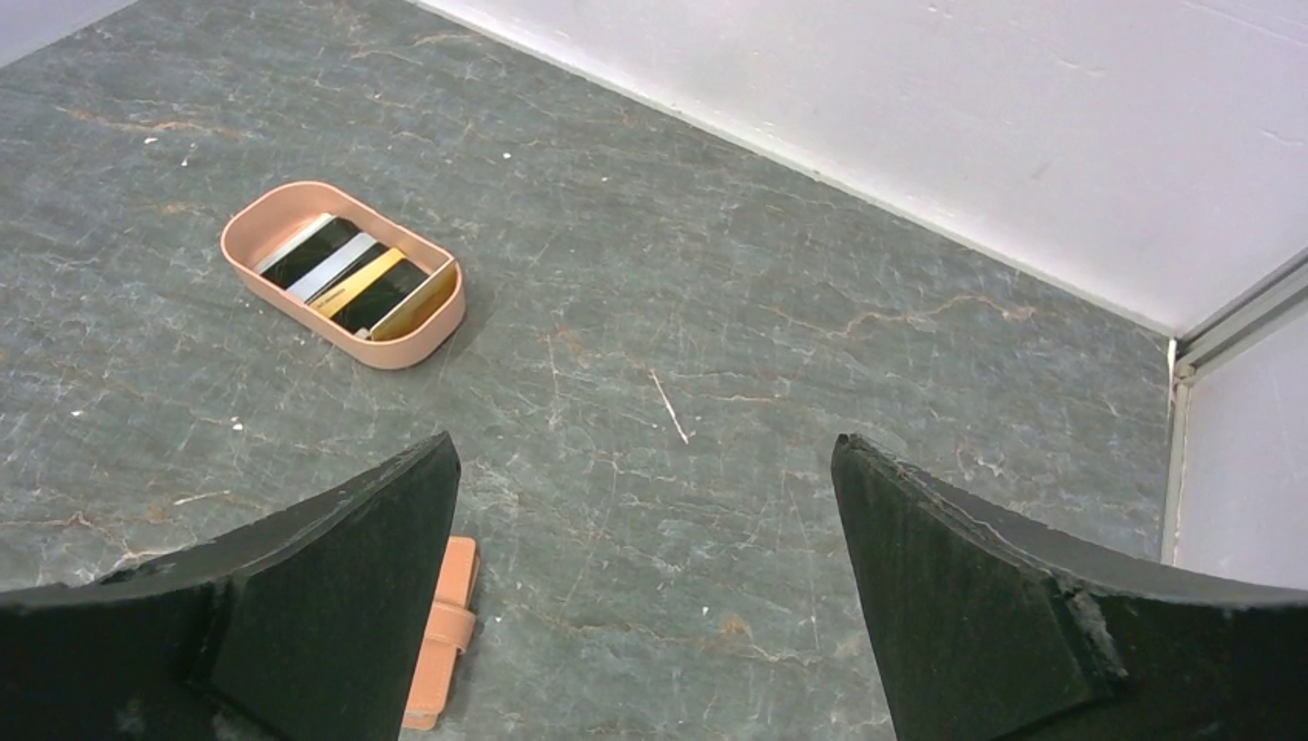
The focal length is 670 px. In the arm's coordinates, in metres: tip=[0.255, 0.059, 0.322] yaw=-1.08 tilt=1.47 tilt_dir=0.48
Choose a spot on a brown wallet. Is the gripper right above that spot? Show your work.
Brown wallet: at (451, 624)
Spot straight below the gripper: (595, 676)
Error right in the image ≈ -0.089 m
Error up in the image ≈ 0.025 m
Image right, in the arm's axes = (cos(yaw), sin(yaw)) = (cos(-1.08), sin(-1.08)) = (0.471, -0.882)
Image up, in the arm's axes = (-sin(yaw), cos(yaw)) = (0.882, 0.471)
Move = error right · image right + error up · image up = -0.089 · (0.471, -0.882) + 0.025 · (0.882, 0.471) = (-0.020, 0.090) m
New position = tip + move = (0.255, 0.059) + (-0.020, 0.090) = (0.235, 0.149) m
Length of the move = √((-0.020)² + 0.090²) = 0.092 m
Lined up (within 0.02 m)? 0.092 ≥ 0.02, so no
